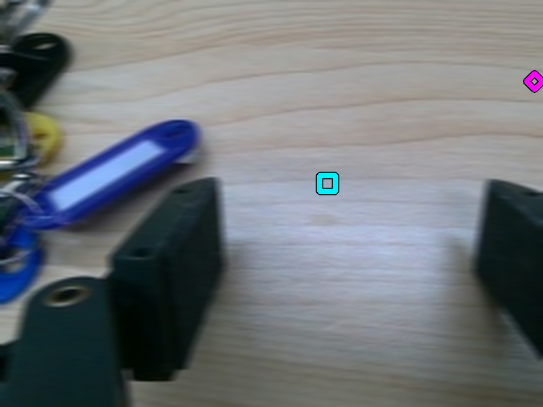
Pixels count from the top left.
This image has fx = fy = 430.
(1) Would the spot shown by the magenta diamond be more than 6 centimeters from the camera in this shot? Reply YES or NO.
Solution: YES.
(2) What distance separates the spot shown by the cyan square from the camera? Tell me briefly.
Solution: The camera is 11.8 centimeters from the spot shown by the cyan square.
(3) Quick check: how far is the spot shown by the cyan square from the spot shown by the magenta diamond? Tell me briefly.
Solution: roughly 7.7 centimeters
